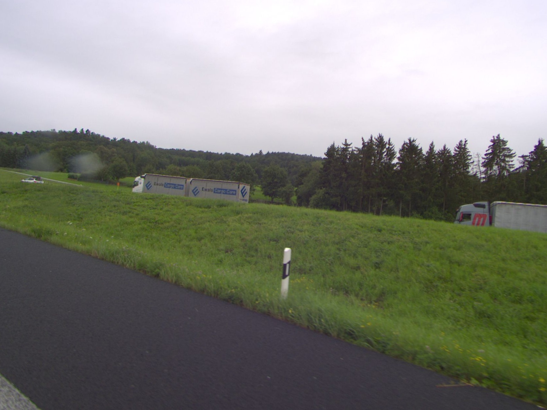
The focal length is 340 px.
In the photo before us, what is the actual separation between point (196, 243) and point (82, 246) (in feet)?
11.8

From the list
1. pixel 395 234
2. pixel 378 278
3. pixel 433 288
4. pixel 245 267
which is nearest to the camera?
pixel 433 288

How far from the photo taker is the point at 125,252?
7.76 metres

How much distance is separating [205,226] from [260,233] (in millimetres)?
2365

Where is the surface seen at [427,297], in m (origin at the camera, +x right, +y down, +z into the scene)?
(3.43, 1.98, 7.29)

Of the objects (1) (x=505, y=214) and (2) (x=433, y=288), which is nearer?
(2) (x=433, y=288)

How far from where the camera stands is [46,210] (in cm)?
1707

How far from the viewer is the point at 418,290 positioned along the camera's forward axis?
7307 mm

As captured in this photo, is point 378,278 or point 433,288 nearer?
point 433,288

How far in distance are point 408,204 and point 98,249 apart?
66.6m

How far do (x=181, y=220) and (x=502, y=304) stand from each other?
11479 millimetres

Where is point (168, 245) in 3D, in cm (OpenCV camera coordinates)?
(-351, 131, 1146)

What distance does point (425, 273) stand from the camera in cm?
829

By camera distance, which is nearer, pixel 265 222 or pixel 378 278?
pixel 378 278

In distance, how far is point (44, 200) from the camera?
1942cm

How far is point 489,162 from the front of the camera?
64.2m

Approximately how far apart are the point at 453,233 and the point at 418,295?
496 cm

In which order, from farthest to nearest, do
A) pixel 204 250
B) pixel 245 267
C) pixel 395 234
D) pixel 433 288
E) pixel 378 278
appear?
1. pixel 395 234
2. pixel 204 250
3. pixel 245 267
4. pixel 378 278
5. pixel 433 288

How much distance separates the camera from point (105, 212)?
53.1ft

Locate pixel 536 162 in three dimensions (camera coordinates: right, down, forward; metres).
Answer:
(50.59, -7.80, 62.79)

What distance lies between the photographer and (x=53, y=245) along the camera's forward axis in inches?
336

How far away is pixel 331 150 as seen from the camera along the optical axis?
7571cm

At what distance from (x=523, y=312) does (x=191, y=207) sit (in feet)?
44.5
